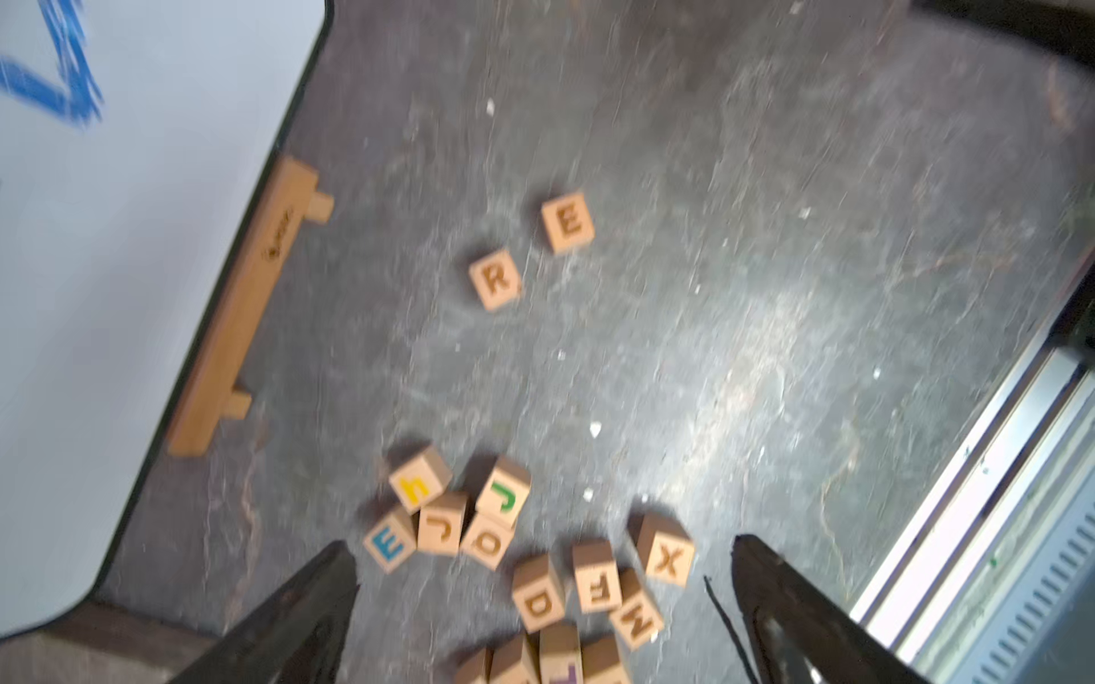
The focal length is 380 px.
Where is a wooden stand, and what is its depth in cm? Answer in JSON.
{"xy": [291, 200], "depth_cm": 24.1}
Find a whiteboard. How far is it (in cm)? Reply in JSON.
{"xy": [146, 93], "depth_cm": 18.8}
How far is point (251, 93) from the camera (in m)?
0.222
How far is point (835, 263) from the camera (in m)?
0.289
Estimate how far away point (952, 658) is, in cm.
29.6
